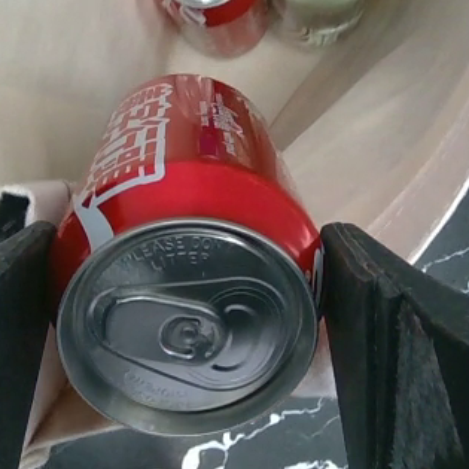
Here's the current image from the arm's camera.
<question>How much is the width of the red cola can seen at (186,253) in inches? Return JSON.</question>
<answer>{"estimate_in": 2.3}</answer>
